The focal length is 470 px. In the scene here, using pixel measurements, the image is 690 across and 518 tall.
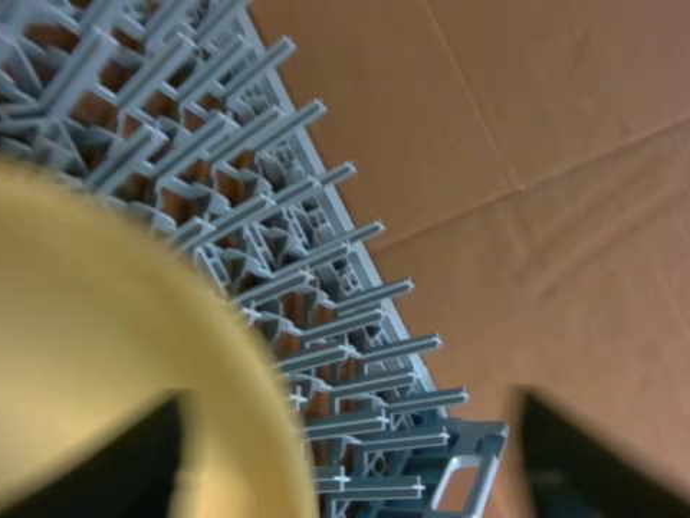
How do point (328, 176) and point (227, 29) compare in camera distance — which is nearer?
point (328, 176)

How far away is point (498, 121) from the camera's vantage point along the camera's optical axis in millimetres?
417

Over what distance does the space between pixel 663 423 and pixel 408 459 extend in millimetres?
250

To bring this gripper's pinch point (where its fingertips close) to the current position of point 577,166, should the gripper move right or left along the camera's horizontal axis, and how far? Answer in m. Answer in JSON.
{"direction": "right", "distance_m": 0.200}

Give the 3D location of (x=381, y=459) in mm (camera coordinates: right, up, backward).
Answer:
(31, -168, -392)

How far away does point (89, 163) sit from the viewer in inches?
11.33

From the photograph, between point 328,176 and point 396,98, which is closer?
point 328,176

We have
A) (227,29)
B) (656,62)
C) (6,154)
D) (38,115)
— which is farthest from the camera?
(227,29)

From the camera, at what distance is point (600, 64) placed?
1.207ft

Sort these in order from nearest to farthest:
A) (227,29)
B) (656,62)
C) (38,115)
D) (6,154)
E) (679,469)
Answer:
(6,154), (38,115), (656,62), (227,29), (679,469)

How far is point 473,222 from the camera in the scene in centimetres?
45.9

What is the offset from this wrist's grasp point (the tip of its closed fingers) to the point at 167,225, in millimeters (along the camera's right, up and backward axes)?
(-117, 57, -214)

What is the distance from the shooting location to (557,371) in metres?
0.472

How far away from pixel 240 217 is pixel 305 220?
124mm

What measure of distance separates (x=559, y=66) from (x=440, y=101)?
0.337 feet

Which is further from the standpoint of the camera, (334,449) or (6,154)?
(334,449)

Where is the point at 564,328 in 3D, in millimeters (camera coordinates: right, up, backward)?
(213, -68, -454)

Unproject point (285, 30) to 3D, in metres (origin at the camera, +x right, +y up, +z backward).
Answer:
(-0.061, 0.234, -0.476)

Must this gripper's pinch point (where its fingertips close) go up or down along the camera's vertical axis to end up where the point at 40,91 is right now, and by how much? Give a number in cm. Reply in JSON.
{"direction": "up", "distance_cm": 13.4}

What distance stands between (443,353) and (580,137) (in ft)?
0.860

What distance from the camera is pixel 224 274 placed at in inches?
13.20

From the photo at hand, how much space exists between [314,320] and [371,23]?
0.927 ft

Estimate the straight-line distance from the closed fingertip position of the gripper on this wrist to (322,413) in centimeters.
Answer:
29.1

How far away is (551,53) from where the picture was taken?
381mm

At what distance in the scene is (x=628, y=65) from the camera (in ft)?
1.180

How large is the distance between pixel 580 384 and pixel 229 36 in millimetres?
469

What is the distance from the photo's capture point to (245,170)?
380 mm
